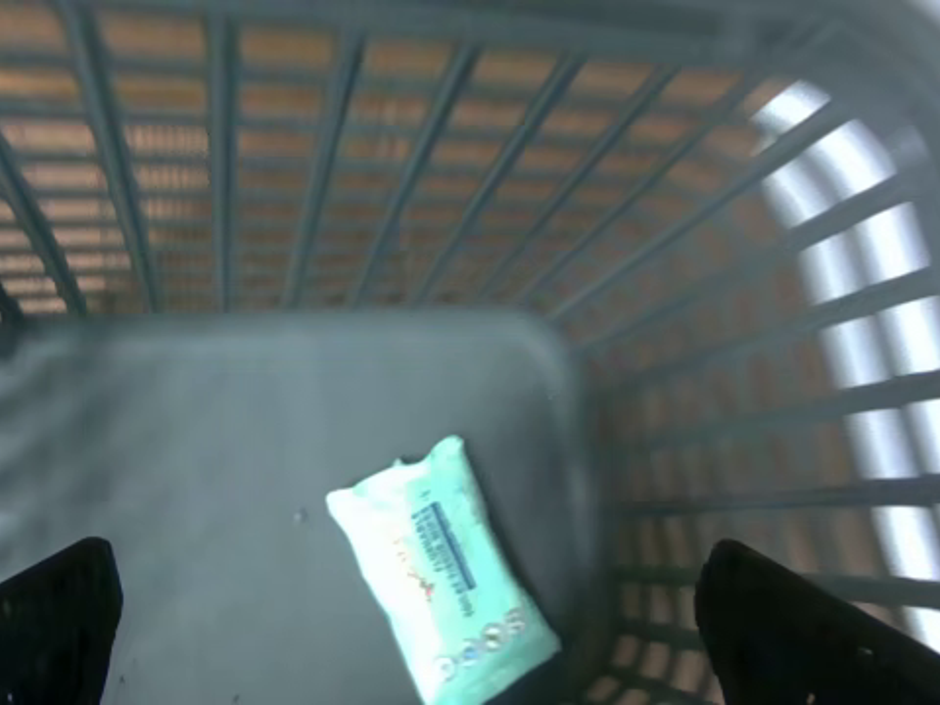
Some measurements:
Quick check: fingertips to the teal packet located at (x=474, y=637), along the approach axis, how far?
16.0 cm
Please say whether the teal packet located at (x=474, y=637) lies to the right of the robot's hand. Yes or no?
yes
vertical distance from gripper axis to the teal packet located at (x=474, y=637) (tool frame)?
20.6 cm down
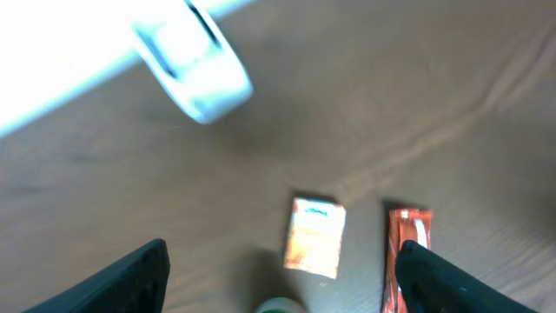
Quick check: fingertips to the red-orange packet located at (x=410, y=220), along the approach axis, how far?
16.1 cm
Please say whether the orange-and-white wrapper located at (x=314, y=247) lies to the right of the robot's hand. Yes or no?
yes
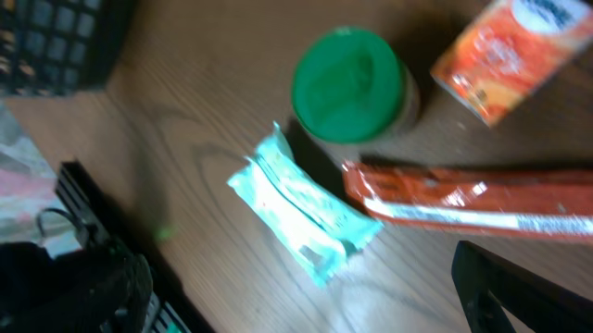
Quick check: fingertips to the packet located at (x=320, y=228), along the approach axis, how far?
13.0 cm
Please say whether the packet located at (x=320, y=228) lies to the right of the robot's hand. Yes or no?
yes
